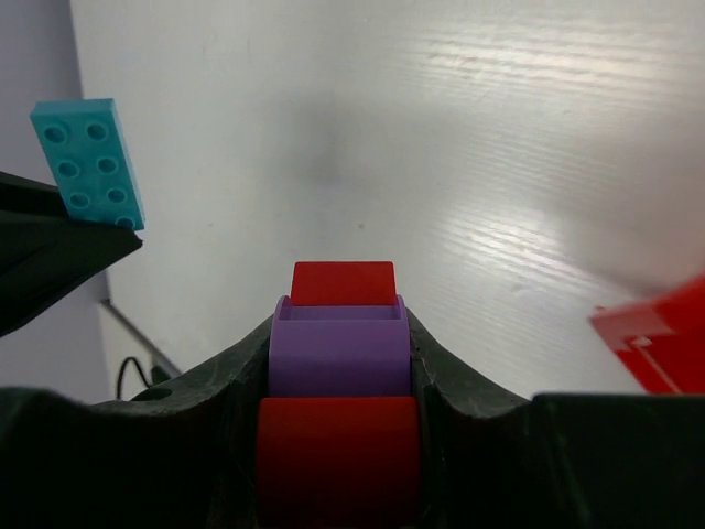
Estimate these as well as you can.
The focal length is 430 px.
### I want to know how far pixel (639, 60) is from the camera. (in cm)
15.9

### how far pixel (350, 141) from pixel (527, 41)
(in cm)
11.5

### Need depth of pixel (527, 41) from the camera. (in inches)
7.2

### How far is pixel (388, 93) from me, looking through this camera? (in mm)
238

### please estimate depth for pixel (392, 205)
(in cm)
25.5

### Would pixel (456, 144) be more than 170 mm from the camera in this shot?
yep

